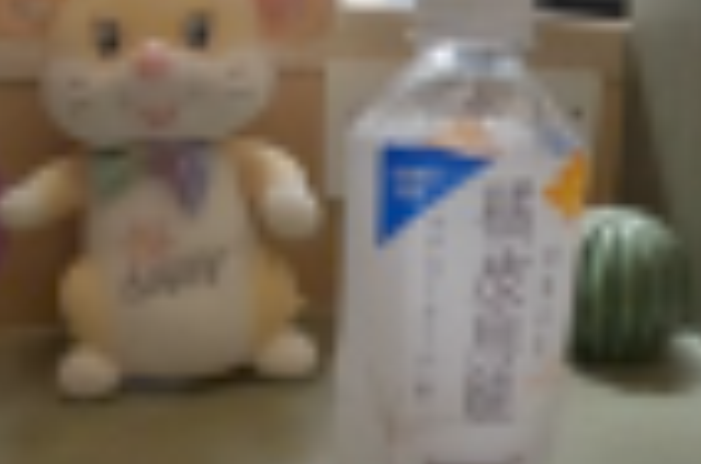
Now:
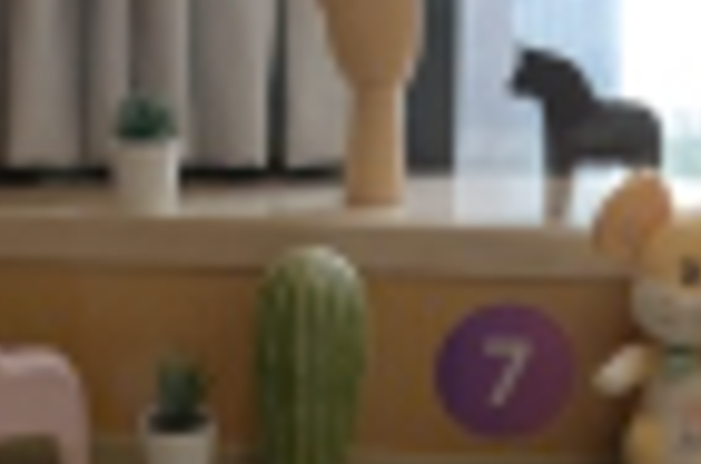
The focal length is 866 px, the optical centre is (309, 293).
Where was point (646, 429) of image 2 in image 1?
[84, 273]
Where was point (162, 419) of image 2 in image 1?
out of view
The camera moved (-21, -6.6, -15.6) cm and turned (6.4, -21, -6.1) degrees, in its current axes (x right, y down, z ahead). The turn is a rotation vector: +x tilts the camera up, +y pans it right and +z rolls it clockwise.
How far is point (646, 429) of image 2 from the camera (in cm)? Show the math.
In image 1: (84, 273)
Lens distortion: too large to triangulate
Depth by eye ≈ 62.0 cm
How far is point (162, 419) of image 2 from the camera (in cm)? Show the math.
In image 1: out of view, so can't triangulate
Depth by eye ≈ 65.5 cm
